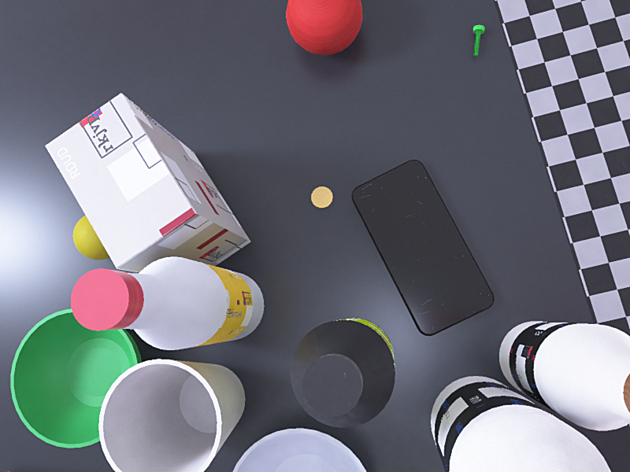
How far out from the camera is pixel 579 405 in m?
0.307

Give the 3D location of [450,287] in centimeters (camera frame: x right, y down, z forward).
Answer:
(11.2, 4.3, 47.2)

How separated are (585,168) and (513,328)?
2.915 feet

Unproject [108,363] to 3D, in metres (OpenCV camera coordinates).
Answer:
(-0.184, 0.114, 0.506)

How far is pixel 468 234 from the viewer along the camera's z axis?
48.4cm

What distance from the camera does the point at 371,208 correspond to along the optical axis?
0.490 meters

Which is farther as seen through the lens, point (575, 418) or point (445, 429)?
point (445, 429)

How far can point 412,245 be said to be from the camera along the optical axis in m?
0.481

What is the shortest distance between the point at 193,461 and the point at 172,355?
0.111 m

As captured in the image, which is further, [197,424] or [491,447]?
[197,424]

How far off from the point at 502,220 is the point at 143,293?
0.314 m

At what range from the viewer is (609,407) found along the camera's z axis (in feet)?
0.912

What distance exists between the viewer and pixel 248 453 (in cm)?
44.4

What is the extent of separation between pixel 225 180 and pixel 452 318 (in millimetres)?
234

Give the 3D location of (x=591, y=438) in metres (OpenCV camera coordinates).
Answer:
(0.219, 0.161, 0.451)

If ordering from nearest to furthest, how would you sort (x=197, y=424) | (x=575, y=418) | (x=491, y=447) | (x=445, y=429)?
(x=491, y=447) < (x=575, y=418) < (x=445, y=429) < (x=197, y=424)

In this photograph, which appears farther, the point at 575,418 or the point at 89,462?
the point at 89,462

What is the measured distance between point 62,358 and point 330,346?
304 millimetres

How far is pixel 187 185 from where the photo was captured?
396 mm

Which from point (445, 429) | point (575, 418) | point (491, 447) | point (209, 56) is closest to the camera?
point (491, 447)

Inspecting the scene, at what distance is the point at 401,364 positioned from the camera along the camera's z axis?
47.7cm

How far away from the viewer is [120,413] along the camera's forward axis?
40.7cm

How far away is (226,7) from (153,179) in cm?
24.9
